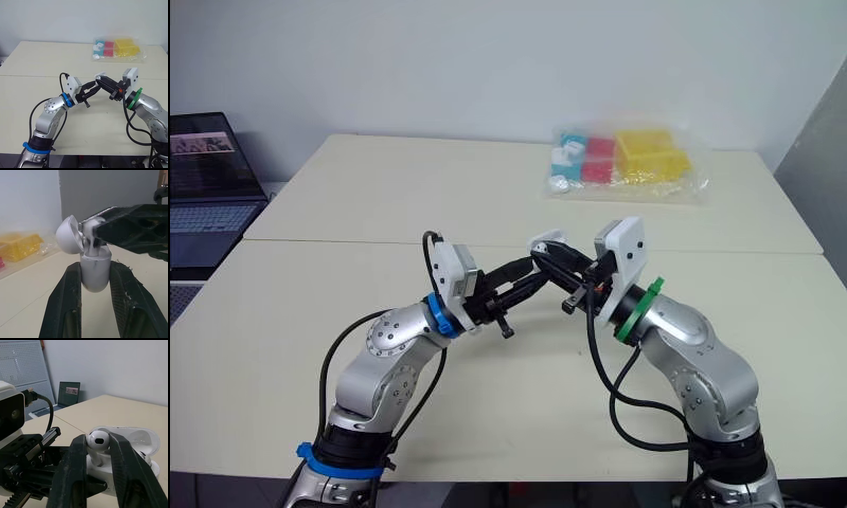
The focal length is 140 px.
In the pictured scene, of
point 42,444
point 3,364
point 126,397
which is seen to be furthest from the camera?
point 3,364

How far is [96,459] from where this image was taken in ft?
0.33

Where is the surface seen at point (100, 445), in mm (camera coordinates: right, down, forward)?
(11, 14, 91)

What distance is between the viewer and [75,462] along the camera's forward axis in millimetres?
65

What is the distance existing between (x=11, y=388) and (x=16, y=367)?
117.2 cm

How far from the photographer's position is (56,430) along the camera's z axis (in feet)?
0.62

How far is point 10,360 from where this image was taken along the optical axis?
3.540 feet

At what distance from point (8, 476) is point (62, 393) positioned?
3.223ft

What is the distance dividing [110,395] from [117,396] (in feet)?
0.16

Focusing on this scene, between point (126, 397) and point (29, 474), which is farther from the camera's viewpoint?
point (126, 397)

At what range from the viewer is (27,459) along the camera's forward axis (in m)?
0.13

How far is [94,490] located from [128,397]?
72.4cm

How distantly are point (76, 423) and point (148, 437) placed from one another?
0.46 m

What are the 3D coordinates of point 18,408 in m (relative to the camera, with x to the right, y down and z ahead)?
(-0.061, -0.014, 0.128)

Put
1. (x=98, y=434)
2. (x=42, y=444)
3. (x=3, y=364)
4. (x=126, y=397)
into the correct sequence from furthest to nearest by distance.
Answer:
(x=3, y=364)
(x=126, y=397)
(x=42, y=444)
(x=98, y=434)

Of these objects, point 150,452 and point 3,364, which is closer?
point 150,452

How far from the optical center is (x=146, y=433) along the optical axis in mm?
106

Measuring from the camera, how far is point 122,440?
80 mm

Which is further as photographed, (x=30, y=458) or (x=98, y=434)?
(x=30, y=458)

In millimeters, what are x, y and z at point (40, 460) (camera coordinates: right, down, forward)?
(-47, 40, 149)

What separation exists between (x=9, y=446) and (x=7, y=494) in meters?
0.05

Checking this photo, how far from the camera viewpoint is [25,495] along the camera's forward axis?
12.8cm

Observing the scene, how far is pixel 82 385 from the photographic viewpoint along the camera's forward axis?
0.96 meters
